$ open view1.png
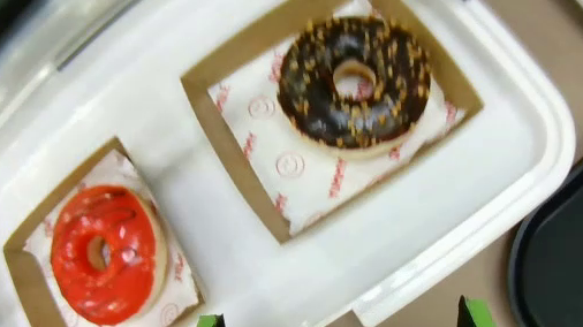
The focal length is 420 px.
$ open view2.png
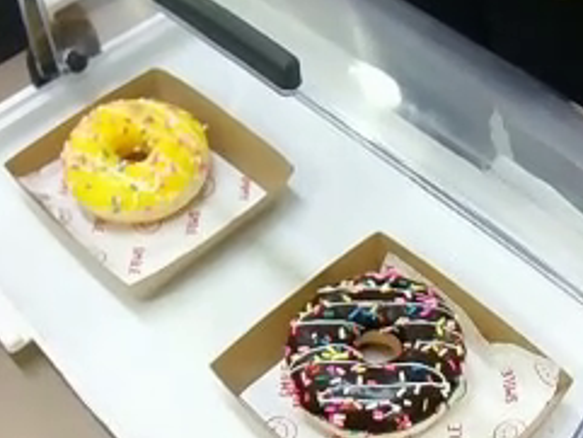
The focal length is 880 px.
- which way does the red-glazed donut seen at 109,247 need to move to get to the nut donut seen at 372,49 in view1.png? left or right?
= right
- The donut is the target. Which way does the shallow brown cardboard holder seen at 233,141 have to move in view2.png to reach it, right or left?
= right
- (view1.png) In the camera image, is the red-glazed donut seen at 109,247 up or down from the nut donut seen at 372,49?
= down
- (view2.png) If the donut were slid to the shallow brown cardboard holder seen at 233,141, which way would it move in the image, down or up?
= up
